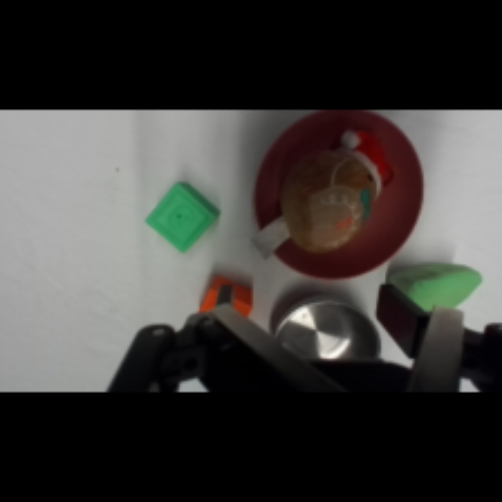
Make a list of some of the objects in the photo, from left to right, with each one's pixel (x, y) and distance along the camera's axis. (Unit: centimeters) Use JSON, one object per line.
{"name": "green square block", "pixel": [182, 216], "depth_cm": 29.8}
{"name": "orange block", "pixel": [243, 301], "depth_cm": 32.2}
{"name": "silver metal bowl", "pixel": [317, 328], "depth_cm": 37.6}
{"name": "brown plush toy", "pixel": [328, 198], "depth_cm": 25.7}
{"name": "red plate", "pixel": [397, 209], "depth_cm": 31.8}
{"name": "light green object", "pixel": [429, 287], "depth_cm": 31.6}

